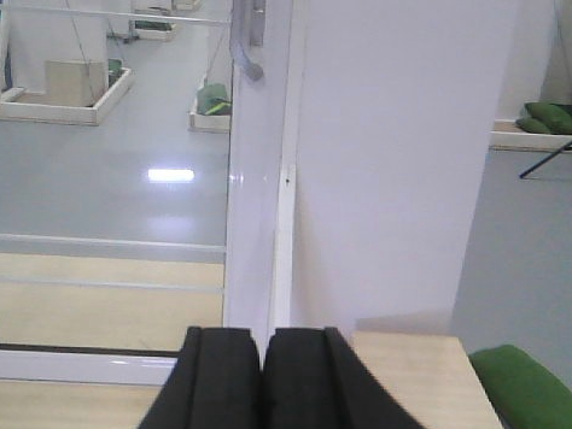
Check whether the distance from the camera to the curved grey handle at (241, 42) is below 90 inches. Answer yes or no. Yes
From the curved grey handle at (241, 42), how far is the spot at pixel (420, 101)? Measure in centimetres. Around 36.7 centimetres.
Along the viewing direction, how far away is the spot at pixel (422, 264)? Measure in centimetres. I'd estimate 132.2 centimetres.
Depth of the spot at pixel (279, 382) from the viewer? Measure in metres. The depth is 0.095 metres.
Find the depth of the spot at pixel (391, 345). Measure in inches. 50.9 inches, roughly.
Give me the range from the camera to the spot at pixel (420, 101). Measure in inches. Maybe 46.9 inches.
